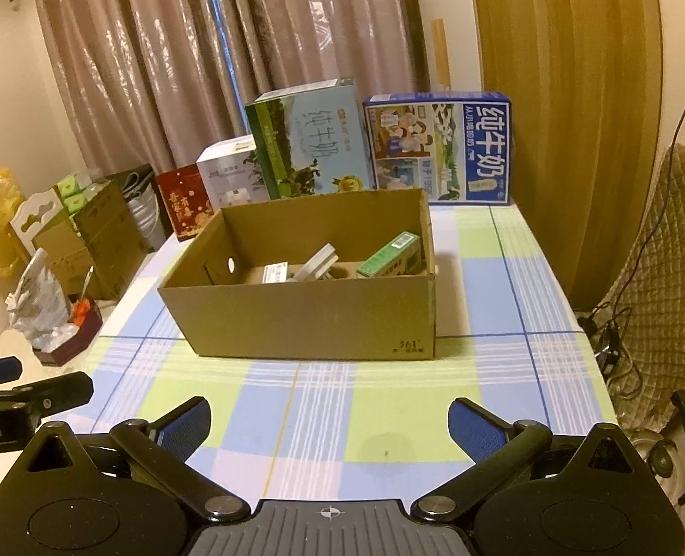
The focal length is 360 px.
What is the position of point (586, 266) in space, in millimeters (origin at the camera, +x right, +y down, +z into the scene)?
(707, -51, 881)

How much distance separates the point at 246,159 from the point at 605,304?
38.60 inches

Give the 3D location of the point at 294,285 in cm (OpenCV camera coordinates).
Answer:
(-5.1, 0.8, 38.1)

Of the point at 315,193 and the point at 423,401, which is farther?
the point at 315,193

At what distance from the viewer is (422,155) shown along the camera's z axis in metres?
0.678

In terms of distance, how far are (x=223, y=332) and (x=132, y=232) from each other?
1298mm

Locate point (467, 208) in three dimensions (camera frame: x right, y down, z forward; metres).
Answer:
(0.259, -0.149, 0.716)

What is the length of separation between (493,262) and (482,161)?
228 millimetres

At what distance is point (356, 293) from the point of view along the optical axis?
1.238 ft

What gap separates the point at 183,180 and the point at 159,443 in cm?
74.8

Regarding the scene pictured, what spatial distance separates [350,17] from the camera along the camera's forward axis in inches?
48.66

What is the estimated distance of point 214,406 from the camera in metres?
0.421

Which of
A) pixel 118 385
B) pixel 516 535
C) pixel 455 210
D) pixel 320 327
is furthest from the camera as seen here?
pixel 455 210

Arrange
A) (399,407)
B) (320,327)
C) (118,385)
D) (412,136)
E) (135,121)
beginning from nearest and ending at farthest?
(399,407), (320,327), (118,385), (412,136), (135,121)

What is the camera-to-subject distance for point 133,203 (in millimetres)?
1462

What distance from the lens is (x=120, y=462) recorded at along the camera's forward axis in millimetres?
70

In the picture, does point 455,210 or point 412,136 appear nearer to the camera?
point 412,136

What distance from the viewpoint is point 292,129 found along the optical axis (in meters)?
0.633

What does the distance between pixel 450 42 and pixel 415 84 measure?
61.0cm

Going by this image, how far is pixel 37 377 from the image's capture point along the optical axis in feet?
2.931

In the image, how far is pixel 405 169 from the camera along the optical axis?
70.4cm

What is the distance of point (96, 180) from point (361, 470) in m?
1.626

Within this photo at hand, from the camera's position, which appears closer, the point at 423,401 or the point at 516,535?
the point at 516,535
